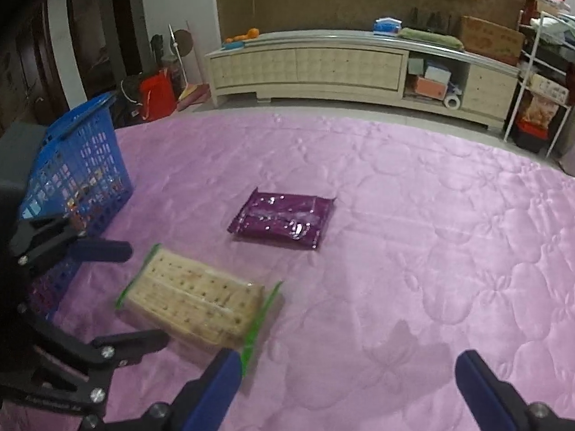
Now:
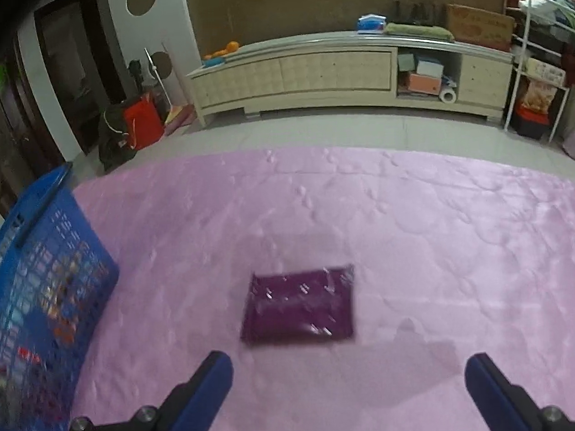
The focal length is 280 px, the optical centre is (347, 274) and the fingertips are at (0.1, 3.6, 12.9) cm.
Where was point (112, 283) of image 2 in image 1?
[125, 199]
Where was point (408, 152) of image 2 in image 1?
[393, 125]
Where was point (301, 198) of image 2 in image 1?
[298, 145]
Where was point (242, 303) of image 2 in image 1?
[237, 209]
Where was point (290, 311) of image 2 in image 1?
[275, 220]
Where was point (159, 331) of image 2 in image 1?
[162, 229]
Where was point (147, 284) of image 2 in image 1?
[158, 199]
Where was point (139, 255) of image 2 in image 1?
[154, 179]
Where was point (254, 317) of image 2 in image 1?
[245, 219]
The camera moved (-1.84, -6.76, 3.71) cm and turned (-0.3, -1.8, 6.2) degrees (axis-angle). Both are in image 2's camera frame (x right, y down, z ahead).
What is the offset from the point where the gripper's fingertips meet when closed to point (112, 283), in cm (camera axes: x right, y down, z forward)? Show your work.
Match in image 1: (125, 199)
Lens distortion: too large to triangulate
Depth by eye ≈ 19.7 cm
Right of the camera ≈ -22.4 cm
Down from the camera ≈ 0.9 cm
From the fingertips = (right, down, depth) - fingertips = (-22.4, 0.9, 19.7) - (0.1, 3.6, 12.9) = (-22.5, -2.7, 6.8) cm
Would the fingertips close on that exact spot? no
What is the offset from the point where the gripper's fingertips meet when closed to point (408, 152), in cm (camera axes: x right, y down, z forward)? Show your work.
Match in image 1: (393, 125)
Lens distortion: too large to triangulate
Depth by eye ≈ 27.9 cm
Right of the camera ≈ 6.7 cm
Down from the camera ≈ -13.2 cm
From the fingertips = (right, down, depth) - fingertips = (6.7, -13.2, 27.9) - (0.1, 3.6, 12.9) = (6.6, -16.8, 15.0) cm
Would the fingertips close on that exact spot? no
